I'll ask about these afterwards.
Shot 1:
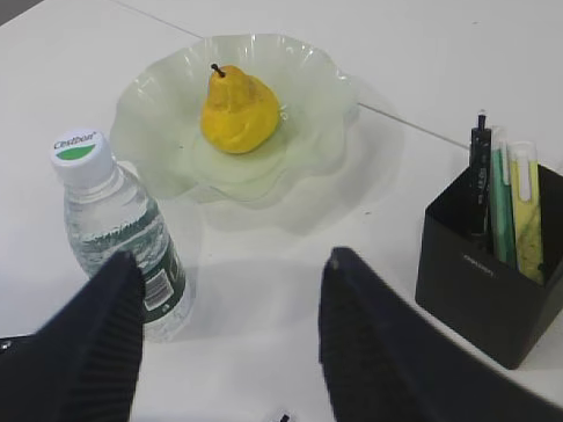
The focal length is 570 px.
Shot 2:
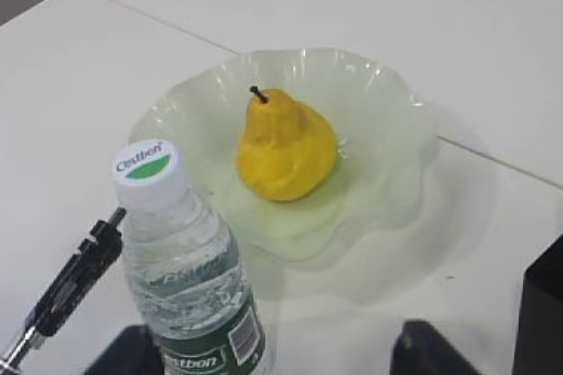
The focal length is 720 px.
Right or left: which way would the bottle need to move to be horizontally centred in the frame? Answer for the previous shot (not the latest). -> right
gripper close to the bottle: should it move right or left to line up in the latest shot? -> left
